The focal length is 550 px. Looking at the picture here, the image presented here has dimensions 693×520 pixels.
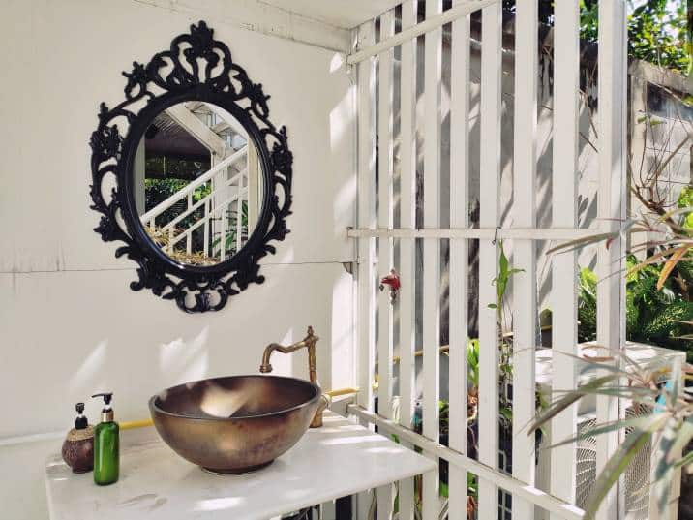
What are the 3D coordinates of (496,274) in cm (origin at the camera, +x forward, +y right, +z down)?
(165, 45, 4)

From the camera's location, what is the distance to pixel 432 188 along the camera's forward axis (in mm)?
1879

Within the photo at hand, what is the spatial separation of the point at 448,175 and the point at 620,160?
1.31 meters

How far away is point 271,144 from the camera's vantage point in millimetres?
2129

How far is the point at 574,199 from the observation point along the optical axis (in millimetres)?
1407

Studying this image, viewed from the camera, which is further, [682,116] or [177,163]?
[682,116]

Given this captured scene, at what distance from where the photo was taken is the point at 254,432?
4.66 feet

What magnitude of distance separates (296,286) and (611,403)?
1236mm

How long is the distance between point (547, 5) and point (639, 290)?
175cm

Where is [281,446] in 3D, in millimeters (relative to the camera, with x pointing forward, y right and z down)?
(1488, -176, 503)

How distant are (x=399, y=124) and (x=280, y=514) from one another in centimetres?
182

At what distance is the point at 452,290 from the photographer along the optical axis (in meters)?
1.78

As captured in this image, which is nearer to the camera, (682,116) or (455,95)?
(455,95)

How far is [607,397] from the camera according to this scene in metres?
1.34

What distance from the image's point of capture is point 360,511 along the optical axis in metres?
2.30

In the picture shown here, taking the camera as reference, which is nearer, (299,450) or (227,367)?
(299,450)

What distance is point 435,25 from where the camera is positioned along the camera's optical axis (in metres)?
1.84

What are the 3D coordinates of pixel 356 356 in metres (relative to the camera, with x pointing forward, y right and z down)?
(2.37, 0.04, 0.41)

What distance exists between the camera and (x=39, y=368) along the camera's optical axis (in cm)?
170

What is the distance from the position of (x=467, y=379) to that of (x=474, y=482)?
1.40ft

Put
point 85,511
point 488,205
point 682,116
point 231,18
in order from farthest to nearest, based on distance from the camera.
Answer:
1. point 682,116
2. point 231,18
3. point 488,205
4. point 85,511

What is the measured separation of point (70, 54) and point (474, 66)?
1758mm

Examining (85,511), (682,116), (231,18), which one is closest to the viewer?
(85,511)
